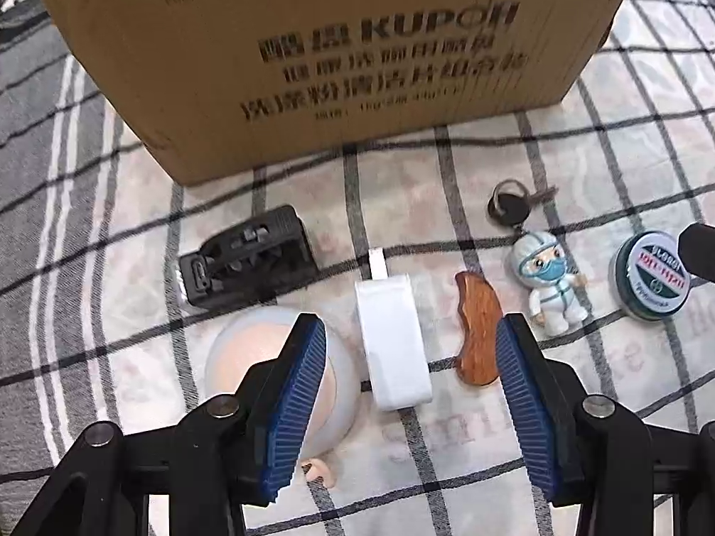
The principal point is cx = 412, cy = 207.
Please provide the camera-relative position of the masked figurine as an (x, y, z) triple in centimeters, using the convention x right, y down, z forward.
(6.5, 2.9, 19.9)
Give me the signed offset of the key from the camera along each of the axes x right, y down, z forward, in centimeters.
(5.4, -0.6, 23.0)
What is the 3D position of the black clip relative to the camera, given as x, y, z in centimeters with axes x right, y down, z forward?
(-7.2, 1.9, 18.5)
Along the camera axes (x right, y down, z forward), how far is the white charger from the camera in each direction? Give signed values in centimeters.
(-0.7, 4.9, 16.4)
